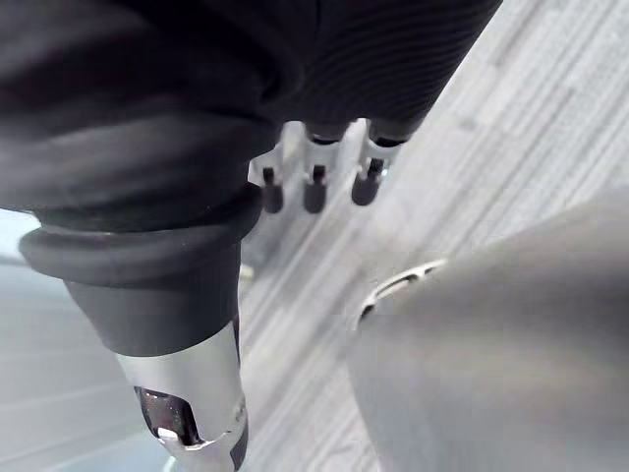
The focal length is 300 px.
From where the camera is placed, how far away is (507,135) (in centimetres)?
57.5

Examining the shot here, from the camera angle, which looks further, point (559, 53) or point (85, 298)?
point (559, 53)

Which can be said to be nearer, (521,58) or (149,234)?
(149,234)

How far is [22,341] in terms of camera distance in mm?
428

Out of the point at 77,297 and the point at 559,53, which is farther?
the point at 559,53

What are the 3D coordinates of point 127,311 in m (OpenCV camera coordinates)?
(-0.040, 0.014, 0.066)

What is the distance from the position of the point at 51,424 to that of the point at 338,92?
19.60 inches

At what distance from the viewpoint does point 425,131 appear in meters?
0.637

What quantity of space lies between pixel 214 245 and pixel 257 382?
71.9 cm

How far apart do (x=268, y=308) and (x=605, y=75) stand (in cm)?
81.1

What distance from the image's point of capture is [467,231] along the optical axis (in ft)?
1.885

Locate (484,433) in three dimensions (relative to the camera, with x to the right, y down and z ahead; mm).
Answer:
(72, 75, 121)

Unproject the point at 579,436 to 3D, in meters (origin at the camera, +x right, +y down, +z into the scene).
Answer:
(0.121, 0.084, 0.129)

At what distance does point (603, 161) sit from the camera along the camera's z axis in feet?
1.668

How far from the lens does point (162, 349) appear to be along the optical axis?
0.249 ft

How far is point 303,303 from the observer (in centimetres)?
68.6

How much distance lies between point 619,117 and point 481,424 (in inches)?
26.94

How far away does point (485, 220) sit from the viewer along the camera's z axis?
0.566 metres

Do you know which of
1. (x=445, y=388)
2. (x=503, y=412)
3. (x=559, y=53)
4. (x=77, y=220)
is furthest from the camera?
(x=559, y=53)

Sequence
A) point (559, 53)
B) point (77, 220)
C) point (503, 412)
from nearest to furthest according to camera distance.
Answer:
1. point (77, 220)
2. point (503, 412)
3. point (559, 53)

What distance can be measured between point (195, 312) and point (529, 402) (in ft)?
0.539

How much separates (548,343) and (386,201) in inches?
20.46

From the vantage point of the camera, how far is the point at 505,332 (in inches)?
5.08
